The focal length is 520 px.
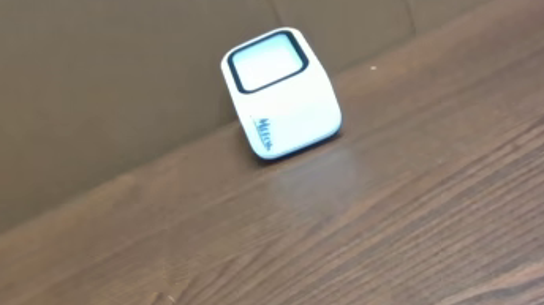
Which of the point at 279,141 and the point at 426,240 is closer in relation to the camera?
the point at 426,240

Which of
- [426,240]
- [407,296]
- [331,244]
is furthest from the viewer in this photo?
[331,244]

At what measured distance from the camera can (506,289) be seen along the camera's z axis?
0.296m

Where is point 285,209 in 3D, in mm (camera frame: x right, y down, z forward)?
(10, 47, 431)

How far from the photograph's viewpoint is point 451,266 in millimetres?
322

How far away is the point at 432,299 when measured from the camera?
1.004 feet

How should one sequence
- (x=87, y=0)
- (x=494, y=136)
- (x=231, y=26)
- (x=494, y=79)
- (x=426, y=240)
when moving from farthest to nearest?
(x=231, y=26) → (x=87, y=0) → (x=494, y=79) → (x=494, y=136) → (x=426, y=240)

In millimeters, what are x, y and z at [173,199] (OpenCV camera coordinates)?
(-101, 48, 510)

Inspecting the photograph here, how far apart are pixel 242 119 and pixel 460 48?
245 mm

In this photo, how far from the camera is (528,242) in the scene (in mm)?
320

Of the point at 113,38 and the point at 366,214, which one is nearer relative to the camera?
the point at 366,214

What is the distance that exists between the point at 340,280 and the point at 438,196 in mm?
96

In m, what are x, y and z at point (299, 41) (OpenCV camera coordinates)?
(0.025, -0.108, 0.525)

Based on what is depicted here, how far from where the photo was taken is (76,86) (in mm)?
576

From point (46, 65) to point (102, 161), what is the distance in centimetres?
13.5

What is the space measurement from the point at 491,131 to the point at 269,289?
0.213 m

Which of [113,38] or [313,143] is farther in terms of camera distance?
[113,38]

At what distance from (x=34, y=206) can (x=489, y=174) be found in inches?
20.40

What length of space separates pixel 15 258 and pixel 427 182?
425 millimetres

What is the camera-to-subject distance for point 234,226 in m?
0.434

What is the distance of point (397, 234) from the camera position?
361 millimetres

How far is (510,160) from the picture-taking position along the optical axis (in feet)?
1.276

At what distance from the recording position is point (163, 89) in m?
0.602
